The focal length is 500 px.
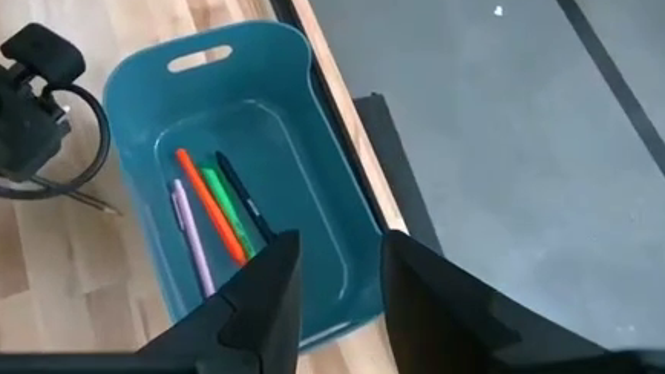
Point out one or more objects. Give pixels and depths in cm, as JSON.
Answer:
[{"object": "teal bin", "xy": [291, 88], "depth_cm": 49.7}]

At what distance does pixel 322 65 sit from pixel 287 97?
7.9 cm

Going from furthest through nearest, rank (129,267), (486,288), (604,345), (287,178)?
(604,345) → (287,178) → (129,267) → (486,288)

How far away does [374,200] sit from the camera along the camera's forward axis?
0.52 m

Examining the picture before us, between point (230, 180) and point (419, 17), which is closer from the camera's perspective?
point (230, 180)

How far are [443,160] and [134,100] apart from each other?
4.209ft

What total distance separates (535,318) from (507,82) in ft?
6.00

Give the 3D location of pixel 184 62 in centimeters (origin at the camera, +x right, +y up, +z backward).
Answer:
(-15.1, 12.7, -49.3)

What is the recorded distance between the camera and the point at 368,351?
48.8 centimetres

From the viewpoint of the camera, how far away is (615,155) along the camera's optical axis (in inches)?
69.10

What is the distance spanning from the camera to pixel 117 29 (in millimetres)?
544

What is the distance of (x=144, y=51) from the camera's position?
0.41 m

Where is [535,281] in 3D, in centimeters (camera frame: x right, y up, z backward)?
(60.6, -28.1, -154.3)

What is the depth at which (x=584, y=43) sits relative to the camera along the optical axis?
189.4 cm

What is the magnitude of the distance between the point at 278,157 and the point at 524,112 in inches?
55.95

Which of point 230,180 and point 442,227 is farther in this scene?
point 442,227

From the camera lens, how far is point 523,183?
1.64 metres

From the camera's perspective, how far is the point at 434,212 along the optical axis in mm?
1545
